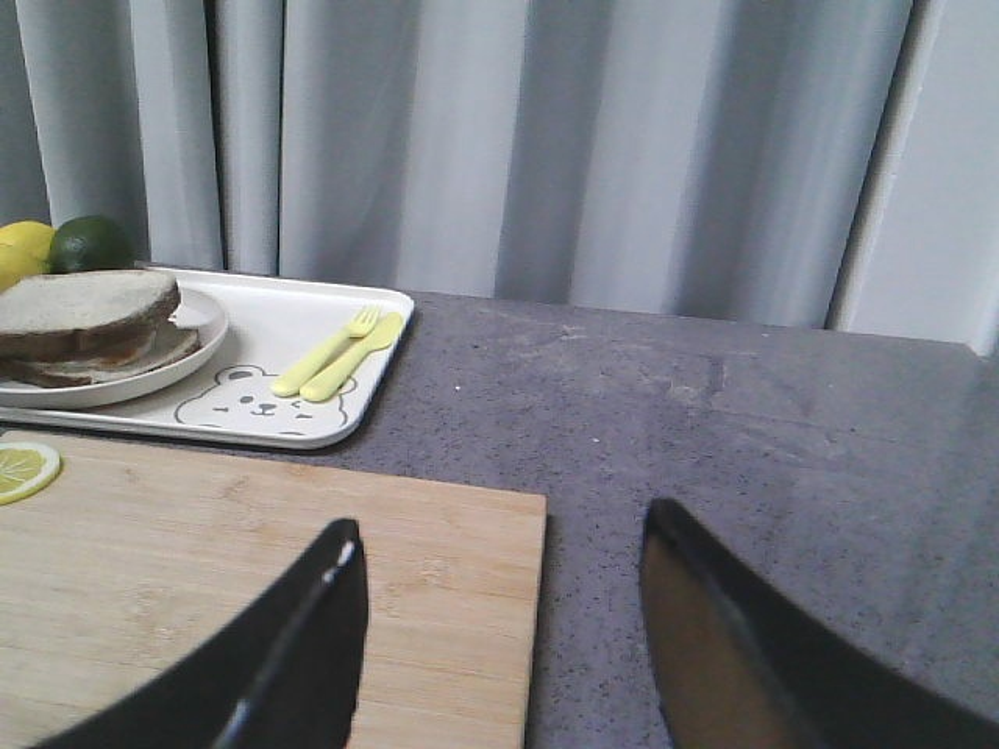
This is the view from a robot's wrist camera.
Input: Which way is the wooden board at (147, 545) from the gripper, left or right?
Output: Left.
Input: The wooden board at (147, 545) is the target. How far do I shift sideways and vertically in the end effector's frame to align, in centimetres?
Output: Left 17.7 centimeters; down 15.1 centimeters.
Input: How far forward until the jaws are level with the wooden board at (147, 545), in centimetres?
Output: 22.7 centimeters.
